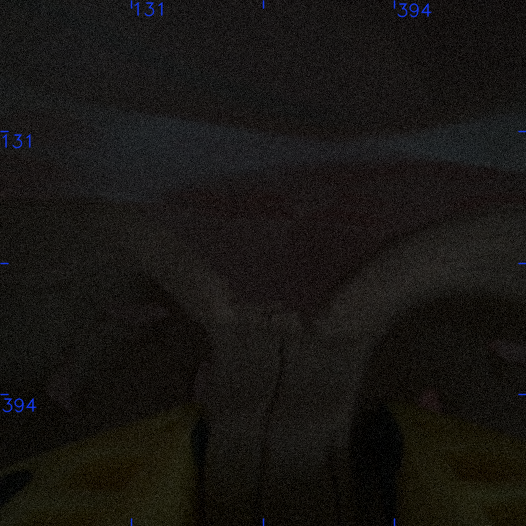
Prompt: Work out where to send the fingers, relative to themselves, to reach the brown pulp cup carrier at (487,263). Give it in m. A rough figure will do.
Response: right: 0.03, up: 0.04, back: 0.00

